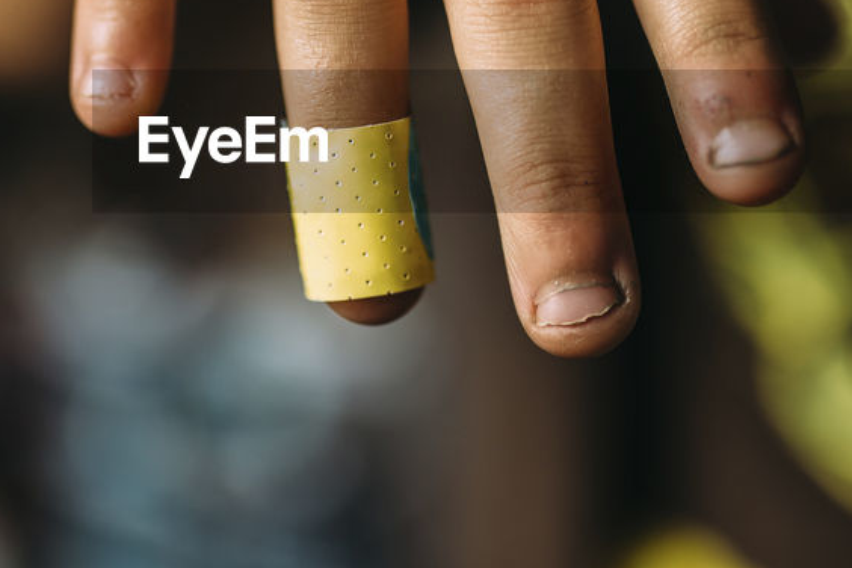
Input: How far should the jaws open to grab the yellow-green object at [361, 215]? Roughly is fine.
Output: 19 mm
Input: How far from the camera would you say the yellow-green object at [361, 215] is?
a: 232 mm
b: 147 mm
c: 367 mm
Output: b
